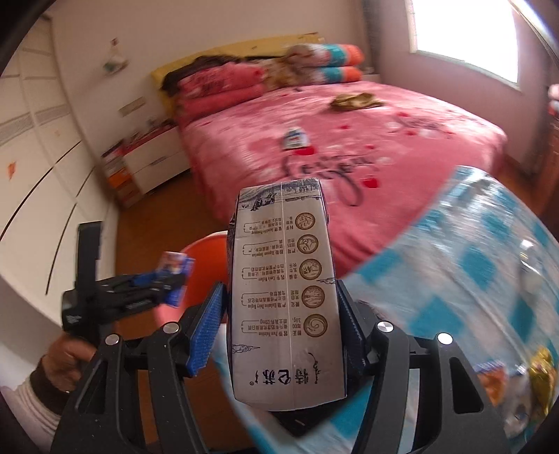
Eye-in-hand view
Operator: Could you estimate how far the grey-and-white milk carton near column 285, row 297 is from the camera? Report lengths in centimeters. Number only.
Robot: 10
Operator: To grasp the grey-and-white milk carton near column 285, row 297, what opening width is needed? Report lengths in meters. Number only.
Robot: 0.05
